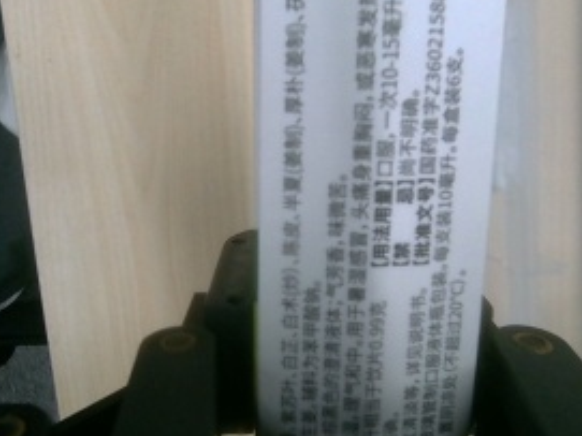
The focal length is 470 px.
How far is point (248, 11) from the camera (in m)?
0.236
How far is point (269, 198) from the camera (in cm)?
6.3
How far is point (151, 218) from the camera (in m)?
0.250
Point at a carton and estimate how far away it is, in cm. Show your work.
Location: (381, 170)
Endpoints: (260, 234), (486, 234)
Span in the image = 486 - 260 = 226 px
Physical span ≈ 3.2 cm
Distance = focal length · physical span / span in the image = 470 · 3.2 / 226 = 6.7 cm
